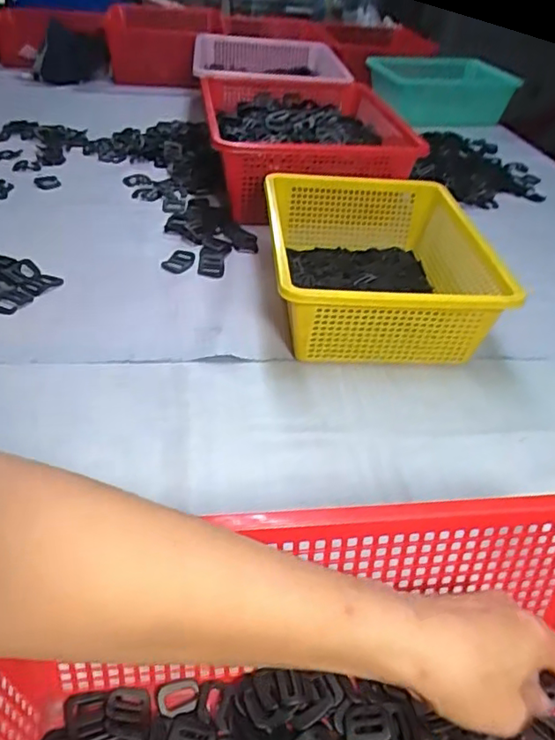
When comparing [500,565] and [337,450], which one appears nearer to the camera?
[500,565]

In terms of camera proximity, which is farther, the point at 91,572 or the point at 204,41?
the point at 204,41

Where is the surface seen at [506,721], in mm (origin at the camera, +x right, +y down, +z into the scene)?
(104, 160, 268)

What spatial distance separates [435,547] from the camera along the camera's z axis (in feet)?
1.082

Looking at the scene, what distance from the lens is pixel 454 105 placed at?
1.256 m

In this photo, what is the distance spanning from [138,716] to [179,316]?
17.19 inches

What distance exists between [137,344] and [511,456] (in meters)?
0.387

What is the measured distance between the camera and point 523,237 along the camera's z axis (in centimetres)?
90.3

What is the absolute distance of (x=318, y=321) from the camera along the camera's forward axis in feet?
1.884

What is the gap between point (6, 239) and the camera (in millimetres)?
920

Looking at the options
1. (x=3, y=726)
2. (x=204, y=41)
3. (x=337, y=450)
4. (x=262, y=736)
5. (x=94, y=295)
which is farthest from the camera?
(x=204, y=41)

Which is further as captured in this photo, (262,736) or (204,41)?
(204,41)

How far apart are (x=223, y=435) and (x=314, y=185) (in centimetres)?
38.5

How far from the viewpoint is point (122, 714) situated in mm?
337

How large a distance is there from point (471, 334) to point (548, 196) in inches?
22.86

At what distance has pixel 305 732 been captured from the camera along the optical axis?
33.0cm

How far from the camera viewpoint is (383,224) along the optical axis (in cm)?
80.0

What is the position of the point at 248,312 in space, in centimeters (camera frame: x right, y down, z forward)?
(-3.3, -6.6, 68.1)

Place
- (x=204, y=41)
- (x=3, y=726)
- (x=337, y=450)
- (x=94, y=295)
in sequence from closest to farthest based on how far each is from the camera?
(x=3, y=726), (x=337, y=450), (x=94, y=295), (x=204, y=41)

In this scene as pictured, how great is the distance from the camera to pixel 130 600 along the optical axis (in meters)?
0.214

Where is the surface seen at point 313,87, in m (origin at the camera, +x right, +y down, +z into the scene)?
(0.062, -0.490, 1.023)

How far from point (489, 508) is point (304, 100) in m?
0.892

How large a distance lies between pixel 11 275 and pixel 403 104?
916 mm
